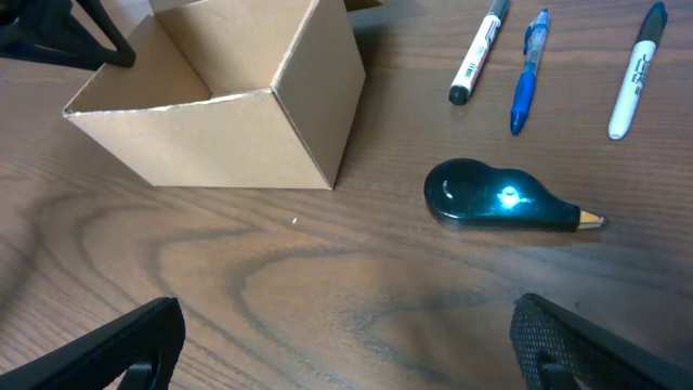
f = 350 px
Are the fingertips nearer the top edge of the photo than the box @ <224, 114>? No.
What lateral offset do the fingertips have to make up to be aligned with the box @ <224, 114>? 0.075 meters to the left.
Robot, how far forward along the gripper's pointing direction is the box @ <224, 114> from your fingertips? 0.148 meters or so.
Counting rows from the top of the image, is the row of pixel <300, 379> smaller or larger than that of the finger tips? The row number is larger for pixel <300, 379>.
